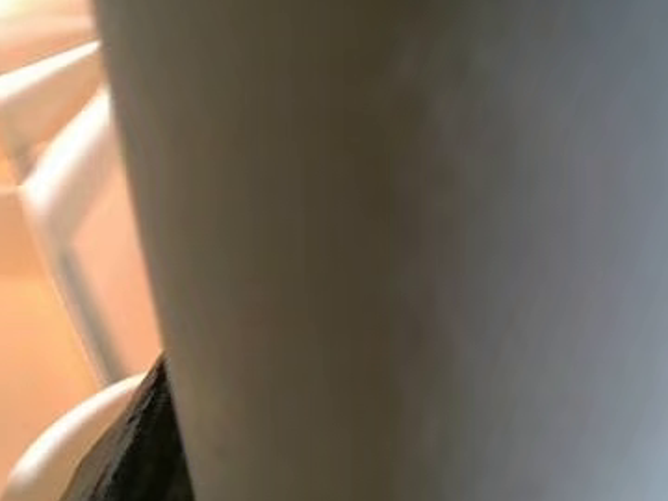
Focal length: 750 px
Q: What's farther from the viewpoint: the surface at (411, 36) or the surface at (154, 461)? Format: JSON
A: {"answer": "surface at (154, 461)"}
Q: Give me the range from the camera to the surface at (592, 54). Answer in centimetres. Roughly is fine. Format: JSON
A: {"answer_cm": 4}
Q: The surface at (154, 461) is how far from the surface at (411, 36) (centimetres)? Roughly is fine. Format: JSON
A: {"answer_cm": 4}
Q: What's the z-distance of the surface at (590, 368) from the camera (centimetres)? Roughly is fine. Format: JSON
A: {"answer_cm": 5}
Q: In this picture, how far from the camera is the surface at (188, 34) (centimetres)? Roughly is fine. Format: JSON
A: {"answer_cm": 5}
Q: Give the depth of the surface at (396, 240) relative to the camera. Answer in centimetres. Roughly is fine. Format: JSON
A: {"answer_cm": 5}
